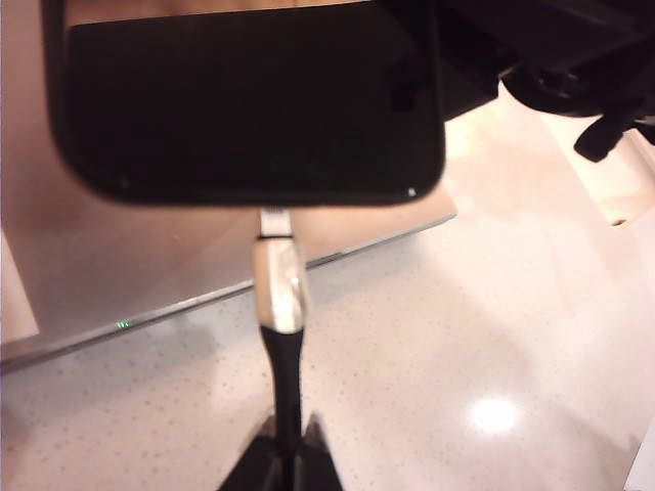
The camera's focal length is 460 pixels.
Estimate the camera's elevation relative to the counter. roughly 16.2 centimeters
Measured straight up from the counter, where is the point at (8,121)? roughly 2.2 centimeters
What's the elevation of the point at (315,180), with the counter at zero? roughly 10.7 centimeters
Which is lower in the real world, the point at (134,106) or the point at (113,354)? the point at (113,354)
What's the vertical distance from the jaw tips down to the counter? roughly 7.5 centimeters
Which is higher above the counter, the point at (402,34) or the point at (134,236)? the point at (402,34)
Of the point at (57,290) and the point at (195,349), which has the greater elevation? the point at (57,290)
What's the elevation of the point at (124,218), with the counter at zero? roughly 2.2 centimeters
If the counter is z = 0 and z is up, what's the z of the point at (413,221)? roughly 2.2 centimeters
